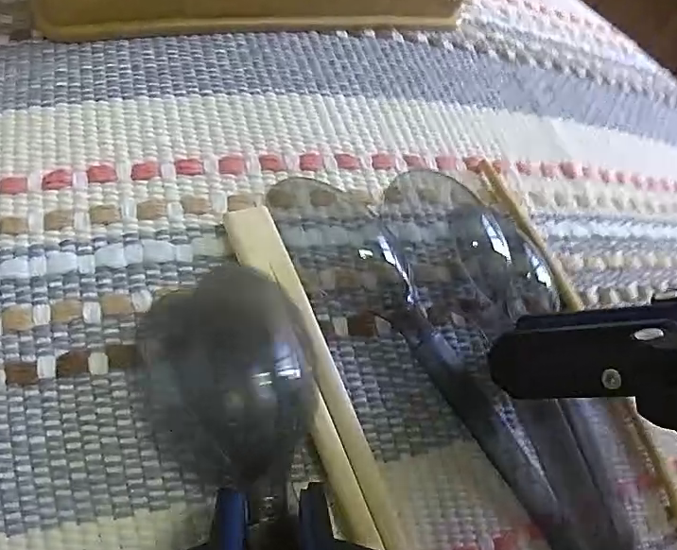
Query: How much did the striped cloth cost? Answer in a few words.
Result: Can't tell from the photo.
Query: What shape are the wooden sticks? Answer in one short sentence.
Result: They are long, straight and narrow.
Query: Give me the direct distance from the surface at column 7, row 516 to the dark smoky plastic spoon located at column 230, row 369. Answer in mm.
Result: 62 millimetres
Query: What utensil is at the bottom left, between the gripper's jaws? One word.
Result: Spoon
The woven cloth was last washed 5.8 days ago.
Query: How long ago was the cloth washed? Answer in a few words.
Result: 5.8 days ago
